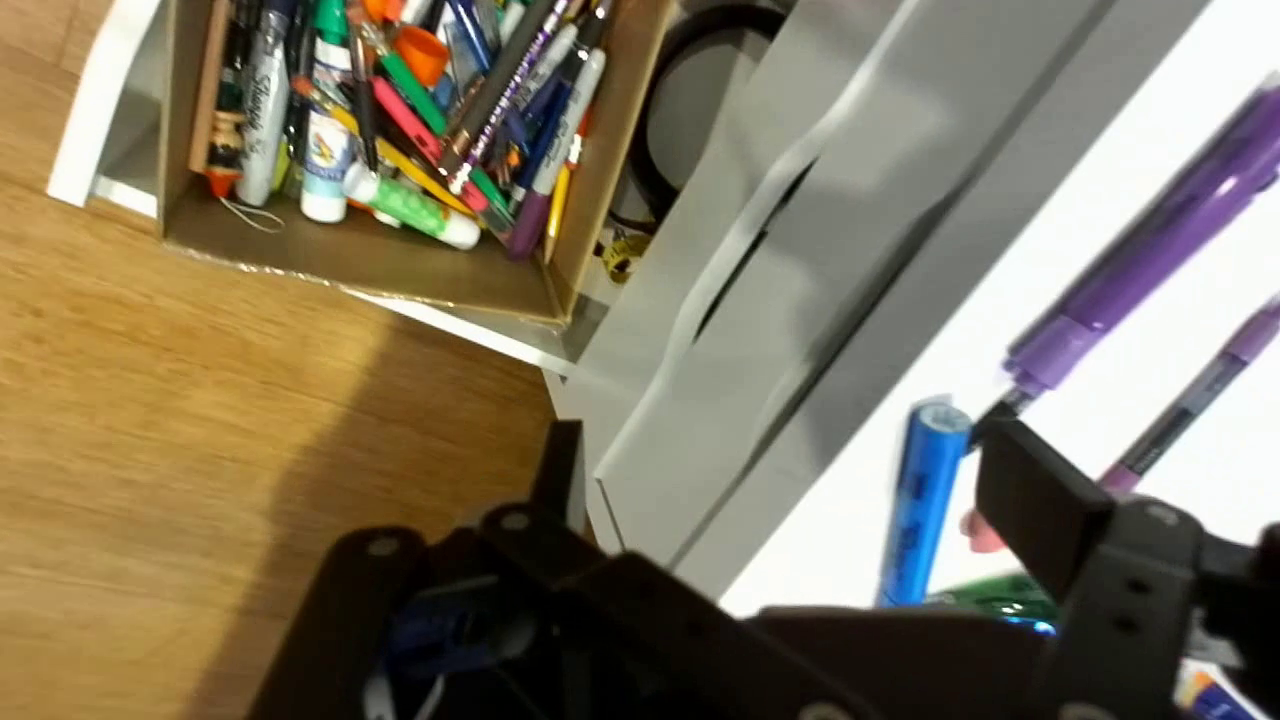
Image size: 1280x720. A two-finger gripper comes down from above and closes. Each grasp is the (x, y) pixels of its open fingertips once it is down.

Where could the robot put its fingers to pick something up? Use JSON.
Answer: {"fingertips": [[855, 523], [961, 506]]}

